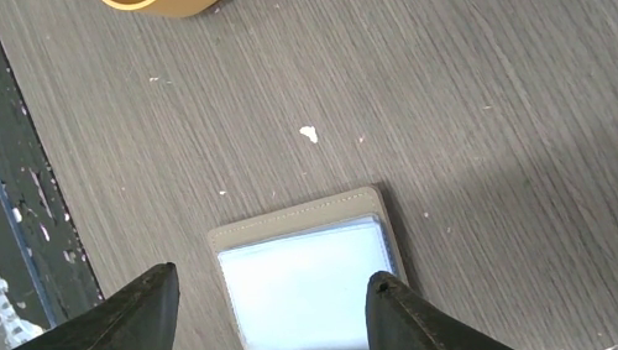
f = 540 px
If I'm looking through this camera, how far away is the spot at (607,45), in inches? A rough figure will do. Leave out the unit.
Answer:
8
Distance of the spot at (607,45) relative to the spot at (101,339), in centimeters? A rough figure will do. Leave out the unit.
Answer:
20
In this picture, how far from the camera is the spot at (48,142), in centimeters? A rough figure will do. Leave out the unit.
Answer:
36
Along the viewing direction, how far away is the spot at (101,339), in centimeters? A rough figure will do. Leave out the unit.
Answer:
9
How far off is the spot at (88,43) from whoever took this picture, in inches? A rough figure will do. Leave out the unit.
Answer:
13
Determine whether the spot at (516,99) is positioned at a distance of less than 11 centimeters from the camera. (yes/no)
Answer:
no
